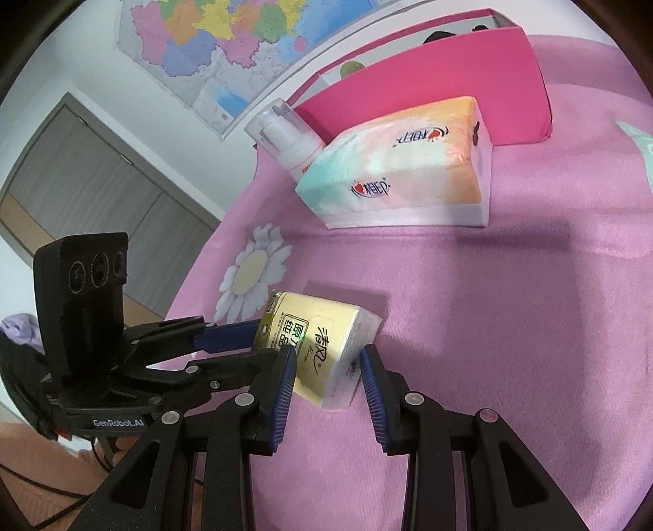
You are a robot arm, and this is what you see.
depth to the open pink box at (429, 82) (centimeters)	12
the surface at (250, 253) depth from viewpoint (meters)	0.30
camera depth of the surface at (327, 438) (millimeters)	116
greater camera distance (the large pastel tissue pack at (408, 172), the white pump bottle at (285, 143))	white pump bottle
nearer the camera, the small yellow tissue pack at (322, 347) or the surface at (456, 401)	surface at (456, 401)
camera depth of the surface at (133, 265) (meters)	1.07
